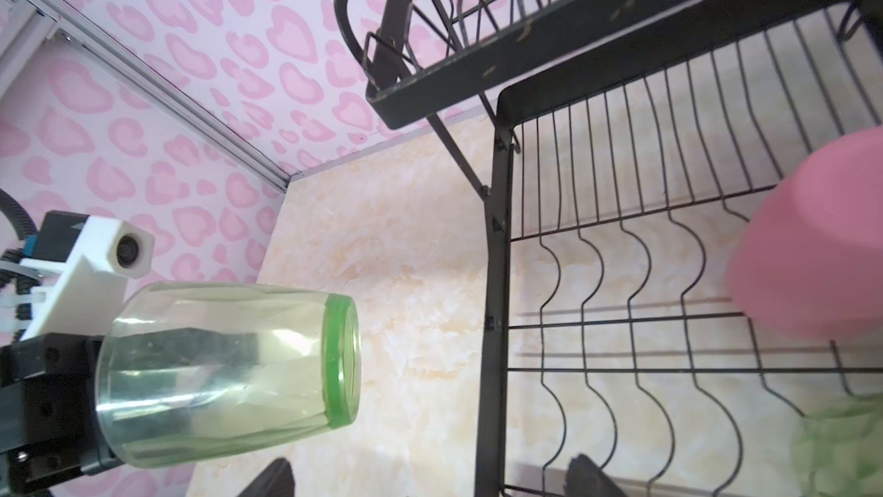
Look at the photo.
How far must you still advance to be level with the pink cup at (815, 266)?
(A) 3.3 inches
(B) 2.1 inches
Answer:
A
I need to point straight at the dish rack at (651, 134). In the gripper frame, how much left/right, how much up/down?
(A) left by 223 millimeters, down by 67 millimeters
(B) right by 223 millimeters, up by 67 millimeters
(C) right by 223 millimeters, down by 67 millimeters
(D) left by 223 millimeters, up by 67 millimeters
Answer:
B
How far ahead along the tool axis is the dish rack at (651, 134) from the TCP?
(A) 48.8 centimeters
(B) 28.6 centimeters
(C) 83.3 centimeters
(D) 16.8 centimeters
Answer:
B
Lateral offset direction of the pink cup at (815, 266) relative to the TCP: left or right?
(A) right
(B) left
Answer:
A
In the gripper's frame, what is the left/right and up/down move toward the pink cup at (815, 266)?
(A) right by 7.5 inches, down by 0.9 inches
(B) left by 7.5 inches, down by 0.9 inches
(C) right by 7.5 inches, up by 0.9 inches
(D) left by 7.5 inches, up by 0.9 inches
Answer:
C
